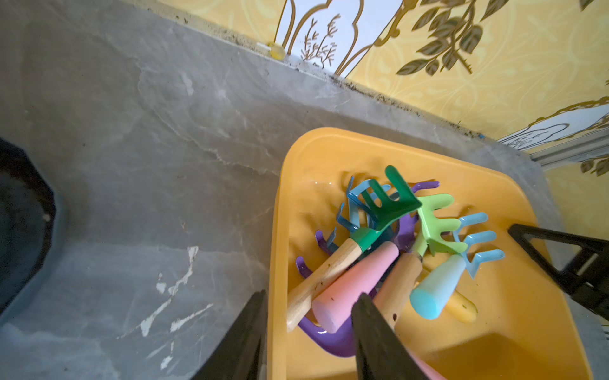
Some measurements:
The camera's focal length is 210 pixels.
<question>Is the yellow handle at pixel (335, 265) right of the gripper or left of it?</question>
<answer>right</answer>
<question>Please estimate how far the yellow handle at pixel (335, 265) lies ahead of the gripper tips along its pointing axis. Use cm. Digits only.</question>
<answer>5.2</answer>
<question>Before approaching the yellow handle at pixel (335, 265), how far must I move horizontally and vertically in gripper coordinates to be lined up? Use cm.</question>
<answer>right 2.1 and down 3.3</answer>
